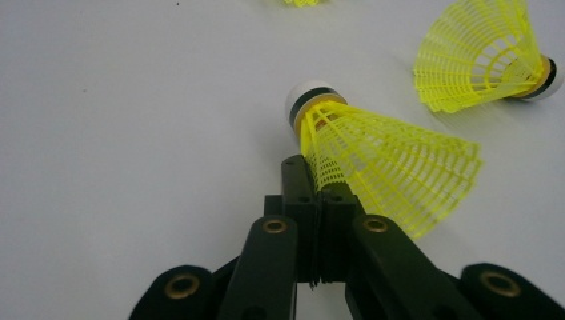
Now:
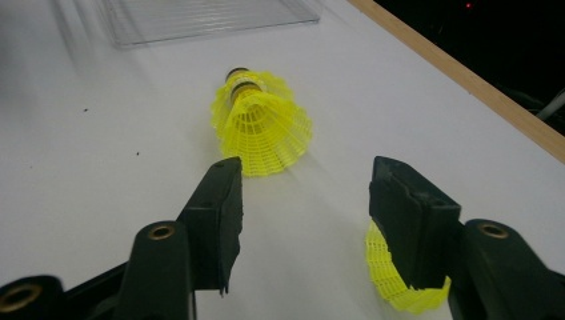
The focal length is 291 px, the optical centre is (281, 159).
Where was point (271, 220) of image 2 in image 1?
[315, 54]
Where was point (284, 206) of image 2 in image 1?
[327, 44]
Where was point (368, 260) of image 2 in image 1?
[417, 86]
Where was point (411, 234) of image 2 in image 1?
on the gripper
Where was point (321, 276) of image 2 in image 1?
[370, 97]
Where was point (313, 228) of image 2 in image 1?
[359, 61]
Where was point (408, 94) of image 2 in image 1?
out of view
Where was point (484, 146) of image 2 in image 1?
[546, 0]
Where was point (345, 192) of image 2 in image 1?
[390, 35]
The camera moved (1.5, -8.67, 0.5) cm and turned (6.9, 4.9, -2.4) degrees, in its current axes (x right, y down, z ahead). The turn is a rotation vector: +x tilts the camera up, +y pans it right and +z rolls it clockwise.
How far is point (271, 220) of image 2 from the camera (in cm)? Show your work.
Match in image 1: (315, 54)
Lens distortion: small
Without the rotation = (315, 54) rotated by (-6.9, -4.9, 2.4) degrees = (293, 94)
Shift in y = 94 - 220 = -126 px
Pixels from centre = 94 - 159 = -65 px
Depth = (focal length * move down - pixels from centre * move ahead) / shift = (291 * (-8.67) - (-65) * 0.5) / (-126) = (-2522.97 - (-32.5)) / (-126) = -2490.47 / (-126) = 19.8 cm
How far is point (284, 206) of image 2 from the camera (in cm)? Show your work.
Match in image 1: (327, 44)
Lens distortion: small
Without the rotation = (327, 44) rotated by (-6.9, -4.9, 2.4) degrees = (304, 85)
Shift in y = 85 - 206 = -121 px
Pixels from centre = 85 - 159 = -74 px
Depth = (focal length * move down - pixels from centre * move ahead) / shift = (291 * (-8.67) - (-74) * 0.5) / (-121) = (-2522.97 - (-37)) / (-121) = -2485.97 / (-121) = 20.5 cm
